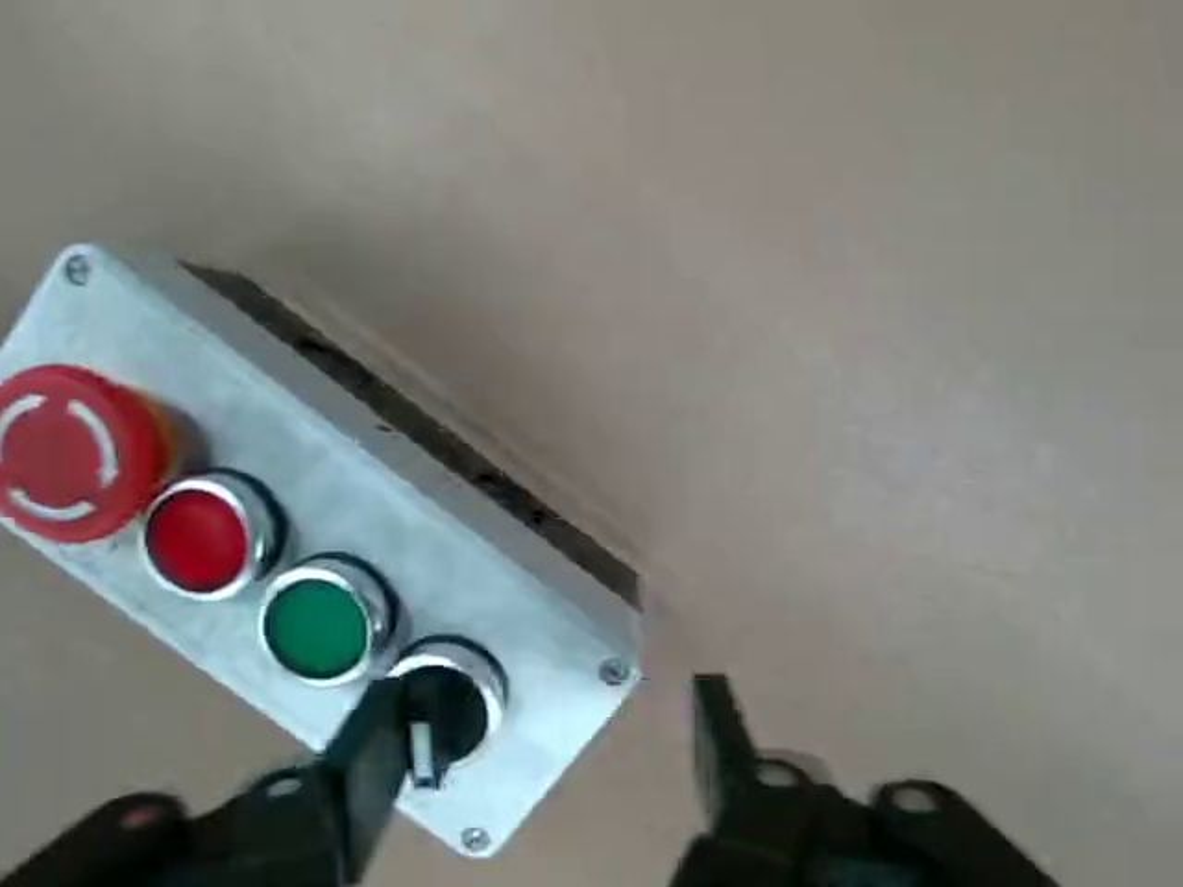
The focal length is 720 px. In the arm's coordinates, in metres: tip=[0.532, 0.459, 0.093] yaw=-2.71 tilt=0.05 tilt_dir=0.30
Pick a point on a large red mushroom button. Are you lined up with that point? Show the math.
Large red mushroom button: at (84, 442)
Spot straight below the gripper: (560, 673)
Offset right in the image: about -0.096 m
Offset up in the image: about 0.057 m
Image right, in the arm's axes = (cos(yaw), sin(yaw)) = (cos(-2.71), sin(-2.71)) = (-0.908, -0.418)
Image up, in the arm's axes = (-sin(yaw), cos(yaw)) = (0.418, -0.908)
Move = offset right * image right + offset up * image up = -0.096 * (-0.908, -0.418) + 0.057 * (0.418, -0.908) = (0.111, -0.012) m
New position = tip + move = (0.532, 0.459) + (0.111, -0.012) = (0.643, 0.447) m
Length of the move = sqrt(0.111^2 + (-0.012)^2) = 0.112 m
Lined up (within 0.02 m)? 0.112 >= 0.02, so no
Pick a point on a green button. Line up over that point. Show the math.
Green button: at (315, 623)
Spot straight below the gripper: (560, 673)
Offset right in the image: about -0.053 m
Offset up in the image: about 0.016 m
Image right, in the arm's axes = (cos(yaw), sin(yaw)) = (cos(-2.71), sin(-2.71)) = (-0.908, -0.418)
Image up, in the arm's axes = (-sin(yaw), cos(yaw)) = (0.418, -0.908)
Move = offset right * image right + offset up * image up = -0.053 * (-0.908, -0.418) + 0.016 * (0.418, -0.908) = (0.055, 0.008) m
New position = tip + move = (0.532, 0.459) + (0.055, 0.008) = (0.587, 0.467) m
Length of the move = sqrt(0.055^2 + 0.008^2) = 0.056 m
Already lined up (within 0.02 m)? 0.056 >= 0.02, so no
